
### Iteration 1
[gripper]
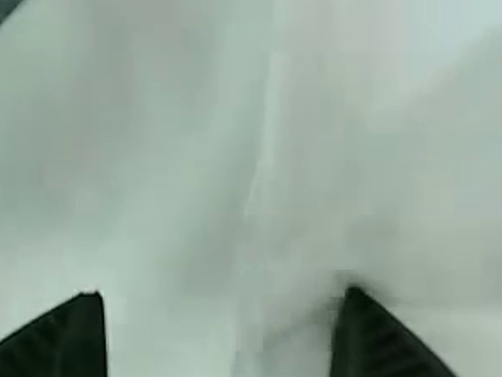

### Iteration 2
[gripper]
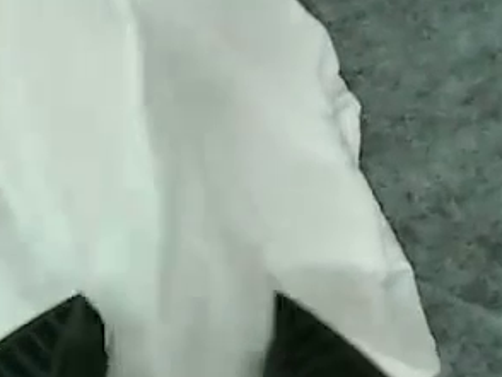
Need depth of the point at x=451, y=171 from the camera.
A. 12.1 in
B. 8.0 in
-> B.
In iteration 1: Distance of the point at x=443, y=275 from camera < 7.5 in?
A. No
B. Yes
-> B.
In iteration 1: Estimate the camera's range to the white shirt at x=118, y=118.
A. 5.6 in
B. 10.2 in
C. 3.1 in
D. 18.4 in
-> A.
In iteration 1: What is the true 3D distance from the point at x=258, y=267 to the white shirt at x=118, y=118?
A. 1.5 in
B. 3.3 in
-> A.
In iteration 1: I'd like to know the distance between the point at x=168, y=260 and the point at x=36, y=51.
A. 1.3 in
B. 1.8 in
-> B.
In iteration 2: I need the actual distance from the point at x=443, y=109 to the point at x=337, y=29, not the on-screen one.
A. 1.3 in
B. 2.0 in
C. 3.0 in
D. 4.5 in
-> A.
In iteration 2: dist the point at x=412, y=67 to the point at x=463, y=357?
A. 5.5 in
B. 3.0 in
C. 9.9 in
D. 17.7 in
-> B.
